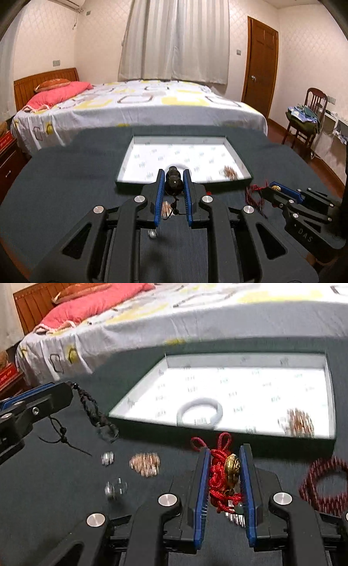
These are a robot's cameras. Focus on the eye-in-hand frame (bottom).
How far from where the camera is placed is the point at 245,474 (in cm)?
9.0

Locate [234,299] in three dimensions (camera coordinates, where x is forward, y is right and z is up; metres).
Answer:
(0.630, 0.173, 0.378)

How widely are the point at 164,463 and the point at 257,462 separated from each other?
0.114m

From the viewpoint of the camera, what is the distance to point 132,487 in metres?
0.282

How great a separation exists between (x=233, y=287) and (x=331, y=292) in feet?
1.593

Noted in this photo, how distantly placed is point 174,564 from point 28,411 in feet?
0.567

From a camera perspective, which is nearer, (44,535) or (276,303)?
(44,535)

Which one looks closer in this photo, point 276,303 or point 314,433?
point 314,433

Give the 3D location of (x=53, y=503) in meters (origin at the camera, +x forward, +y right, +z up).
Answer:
(0.295, -0.176, -0.114)

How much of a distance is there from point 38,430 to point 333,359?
0.642 m

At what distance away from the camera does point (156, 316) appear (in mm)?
721

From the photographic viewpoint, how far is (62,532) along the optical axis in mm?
252

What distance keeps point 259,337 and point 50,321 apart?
133.2 centimetres

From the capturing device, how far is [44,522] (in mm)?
270

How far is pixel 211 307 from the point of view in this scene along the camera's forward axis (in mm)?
613

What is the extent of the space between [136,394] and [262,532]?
1.281 feet

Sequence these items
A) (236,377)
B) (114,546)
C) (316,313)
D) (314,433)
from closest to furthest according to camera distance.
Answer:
(114,546) → (314,433) → (236,377) → (316,313)

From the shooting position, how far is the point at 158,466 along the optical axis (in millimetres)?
296

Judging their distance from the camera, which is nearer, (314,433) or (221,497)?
(221,497)

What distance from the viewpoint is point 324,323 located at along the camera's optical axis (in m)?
0.463

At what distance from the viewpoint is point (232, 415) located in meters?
0.327

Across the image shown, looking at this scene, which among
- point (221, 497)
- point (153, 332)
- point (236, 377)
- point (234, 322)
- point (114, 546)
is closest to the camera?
point (114, 546)

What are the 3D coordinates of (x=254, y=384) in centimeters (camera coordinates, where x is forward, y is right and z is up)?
(36.9, 13.3, 6.5)
